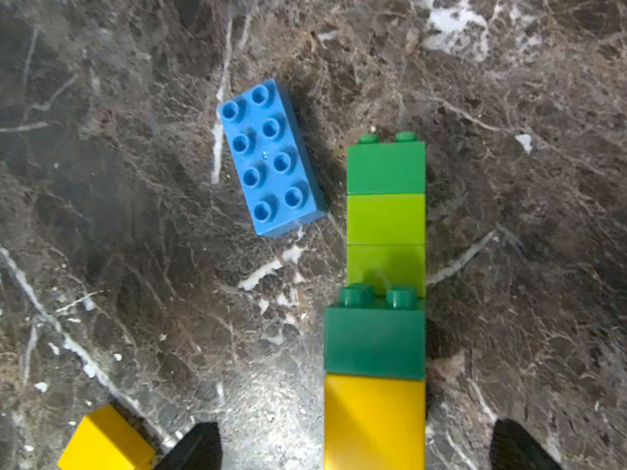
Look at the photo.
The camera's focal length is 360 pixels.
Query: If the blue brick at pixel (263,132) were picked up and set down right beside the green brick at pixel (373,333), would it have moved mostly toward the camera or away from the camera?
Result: toward the camera
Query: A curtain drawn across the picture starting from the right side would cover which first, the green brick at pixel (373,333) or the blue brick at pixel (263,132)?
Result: the green brick
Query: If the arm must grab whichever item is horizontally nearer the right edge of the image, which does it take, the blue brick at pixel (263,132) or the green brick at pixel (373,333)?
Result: the green brick
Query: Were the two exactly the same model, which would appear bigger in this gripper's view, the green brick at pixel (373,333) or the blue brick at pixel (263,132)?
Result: the green brick
